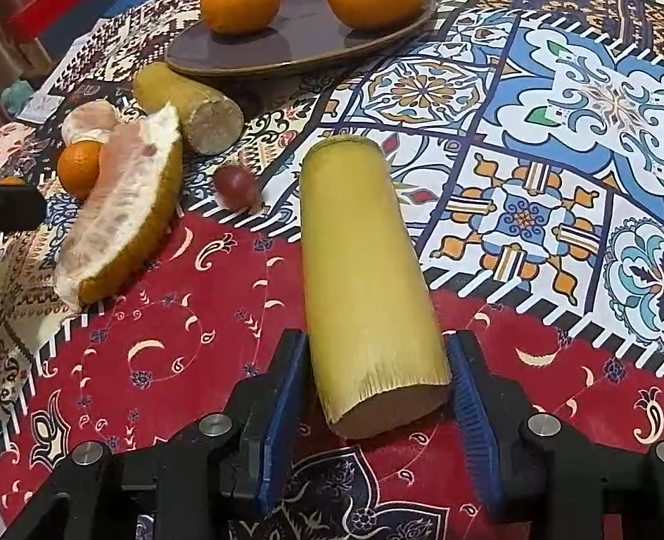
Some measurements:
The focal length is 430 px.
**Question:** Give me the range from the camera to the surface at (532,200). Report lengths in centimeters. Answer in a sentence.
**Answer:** The depth is 15.5 centimeters.

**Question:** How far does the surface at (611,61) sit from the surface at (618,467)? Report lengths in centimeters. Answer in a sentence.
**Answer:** It comes to 24.0 centimeters.

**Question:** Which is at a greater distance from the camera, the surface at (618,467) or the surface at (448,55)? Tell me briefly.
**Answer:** The surface at (448,55), I'd say.

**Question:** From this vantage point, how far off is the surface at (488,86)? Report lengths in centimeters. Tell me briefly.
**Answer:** Looks like 19.8 centimeters.

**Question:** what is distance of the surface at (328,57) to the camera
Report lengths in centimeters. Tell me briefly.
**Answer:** 20.7 centimeters, roughly.

